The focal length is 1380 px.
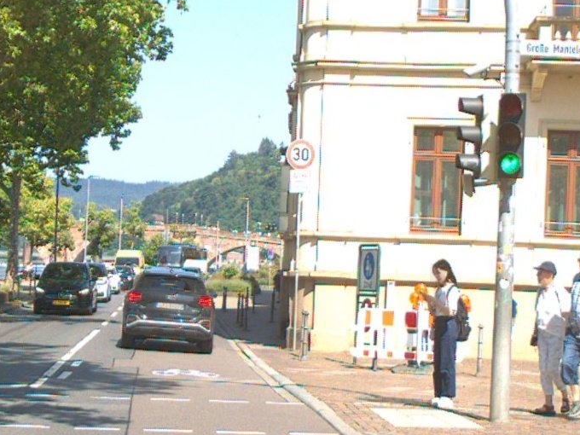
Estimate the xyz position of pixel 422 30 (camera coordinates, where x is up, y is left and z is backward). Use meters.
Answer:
(3.65, -2.69, -28.65)

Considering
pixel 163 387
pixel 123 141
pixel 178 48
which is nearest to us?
pixel 163 387

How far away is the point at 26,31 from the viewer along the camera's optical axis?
3269 cm

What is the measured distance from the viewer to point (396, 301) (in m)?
28.3

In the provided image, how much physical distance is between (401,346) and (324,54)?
23.3ft

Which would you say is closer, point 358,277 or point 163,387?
point 163,387

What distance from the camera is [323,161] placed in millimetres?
28622

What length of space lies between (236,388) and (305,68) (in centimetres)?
1175

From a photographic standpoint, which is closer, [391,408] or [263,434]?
[263,434]

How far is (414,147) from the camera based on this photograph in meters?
28.6

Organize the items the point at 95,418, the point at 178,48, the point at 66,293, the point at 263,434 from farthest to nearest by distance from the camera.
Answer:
the point at 66,293, the point at 178,48, the point at 95,418, the point at 263,434

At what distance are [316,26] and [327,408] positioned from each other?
14.7 meters

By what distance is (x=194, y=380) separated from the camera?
19.2 meters

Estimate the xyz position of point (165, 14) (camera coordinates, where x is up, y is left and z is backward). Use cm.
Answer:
(449, 290, -3194)

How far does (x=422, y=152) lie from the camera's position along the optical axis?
28.8 metres

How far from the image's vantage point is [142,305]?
25.3 metres

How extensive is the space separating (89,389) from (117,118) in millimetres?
33061

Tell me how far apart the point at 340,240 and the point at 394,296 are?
155 centimetres

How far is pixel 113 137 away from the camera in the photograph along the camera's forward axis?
6138 cm

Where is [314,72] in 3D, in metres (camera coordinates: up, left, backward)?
(2.86, -0.50, -28.83)

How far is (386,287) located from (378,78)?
13.5ft

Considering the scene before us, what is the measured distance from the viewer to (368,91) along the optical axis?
2864 centimetres
